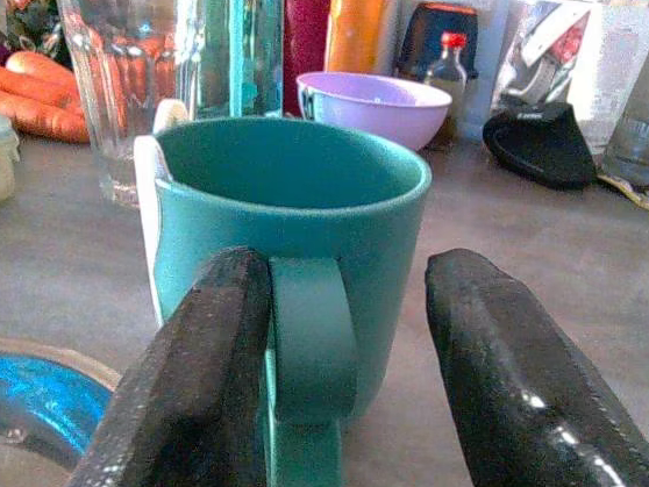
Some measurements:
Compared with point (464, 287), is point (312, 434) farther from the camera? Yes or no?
Yes
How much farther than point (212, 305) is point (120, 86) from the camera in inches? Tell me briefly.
Estimated 8.0 inches.
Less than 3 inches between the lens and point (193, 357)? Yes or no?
Yes
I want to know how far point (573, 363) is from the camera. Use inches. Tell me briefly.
2.4 inches.
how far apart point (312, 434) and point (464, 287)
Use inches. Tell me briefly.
Around 1.9 inches.
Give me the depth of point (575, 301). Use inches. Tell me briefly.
Point (575, 301) sits about 10.0 inches away.
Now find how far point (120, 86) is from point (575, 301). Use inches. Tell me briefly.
Approximately 11.2 inches.
